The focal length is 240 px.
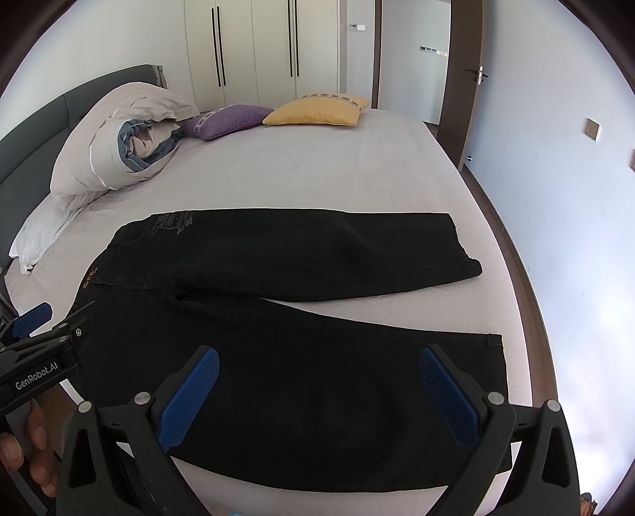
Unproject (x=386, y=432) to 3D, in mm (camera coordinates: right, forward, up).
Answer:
(72, 209, -160)

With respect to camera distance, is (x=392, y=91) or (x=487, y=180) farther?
(x=392, y=91)

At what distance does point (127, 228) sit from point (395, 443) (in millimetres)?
676

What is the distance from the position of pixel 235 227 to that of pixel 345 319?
273mm

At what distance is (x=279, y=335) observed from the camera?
29.0 cm

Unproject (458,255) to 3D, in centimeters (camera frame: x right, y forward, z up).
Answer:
(24.5, 37.3, 3.7)

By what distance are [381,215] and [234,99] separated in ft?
8.44

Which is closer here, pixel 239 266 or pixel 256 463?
pixel 256 463

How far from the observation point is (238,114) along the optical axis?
2.983ft

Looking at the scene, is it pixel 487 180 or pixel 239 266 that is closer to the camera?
pixel 239 266

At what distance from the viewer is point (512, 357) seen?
0.834ft

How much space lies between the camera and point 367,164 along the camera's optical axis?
2.091 ft

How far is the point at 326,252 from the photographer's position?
1.247ft

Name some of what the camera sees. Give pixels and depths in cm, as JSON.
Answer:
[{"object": "white bed", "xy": [337, 166], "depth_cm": 62.6}]

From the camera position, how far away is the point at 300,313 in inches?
12.16

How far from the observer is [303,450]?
0.20 meters

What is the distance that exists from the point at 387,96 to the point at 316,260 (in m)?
3.52

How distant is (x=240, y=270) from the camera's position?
0.36m
